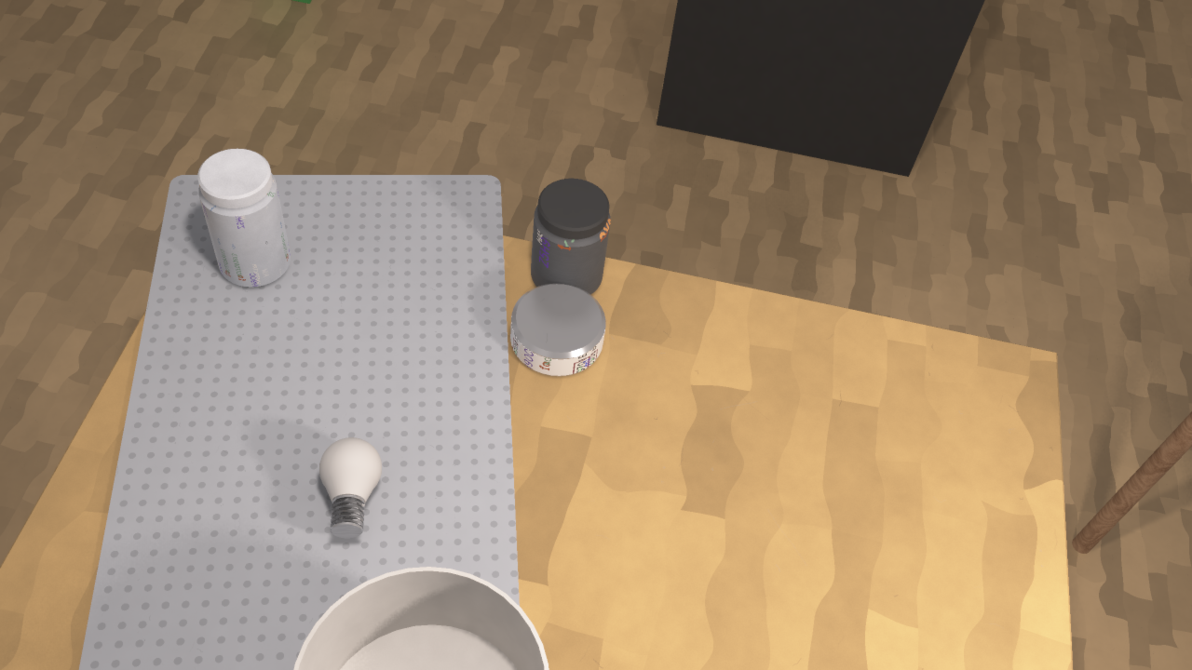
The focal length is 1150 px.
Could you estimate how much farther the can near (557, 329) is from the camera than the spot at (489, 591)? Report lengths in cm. The can near (557, 329) is farther by 21.2 cm.
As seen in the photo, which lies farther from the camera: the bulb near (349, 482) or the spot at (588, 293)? The spot at (588, 293) is deeper.
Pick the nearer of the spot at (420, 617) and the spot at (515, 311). The spot at (420, 617) is closer.
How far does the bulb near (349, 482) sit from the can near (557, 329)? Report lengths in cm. Close to 23.1 cm.
